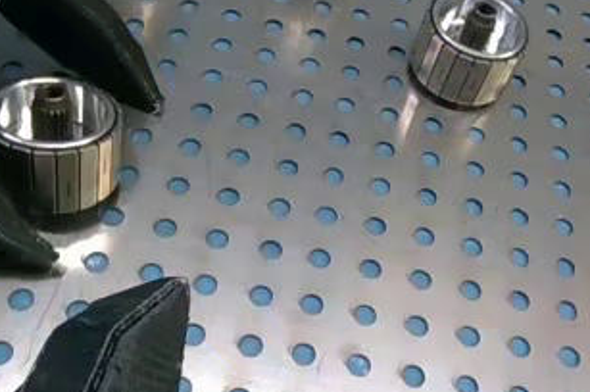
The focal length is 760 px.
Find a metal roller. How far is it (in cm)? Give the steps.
Pixel: (56, 129)
Edge pixels: (47, 78), (64, 214)
Span in the image = sqrt((64 - 47)^2 + (214 - 78)^2) = 137 px
True span ≈ 3.9 cm
Depth = focal length * true span / span in the image = 760 * 3.9 / 137 = 21.6 cm
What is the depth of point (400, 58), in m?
0.28
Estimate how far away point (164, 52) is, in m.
0.26
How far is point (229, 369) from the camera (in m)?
0.20
